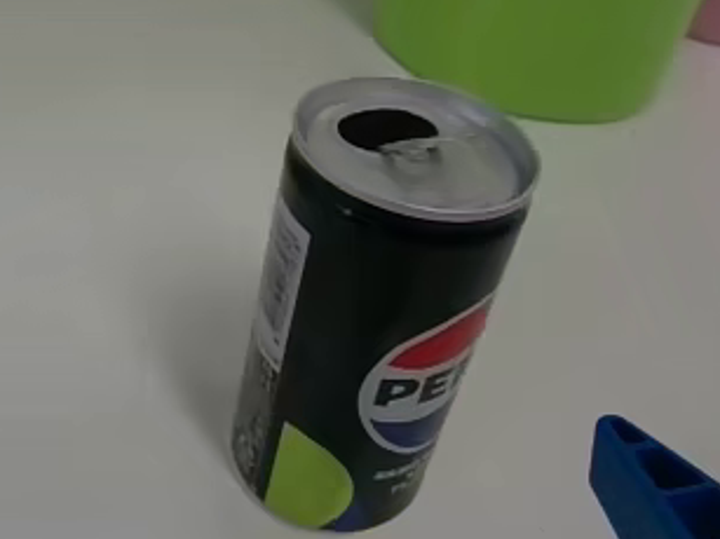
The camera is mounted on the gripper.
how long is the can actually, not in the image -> Probably 11.3 cm.
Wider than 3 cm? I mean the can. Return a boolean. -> True
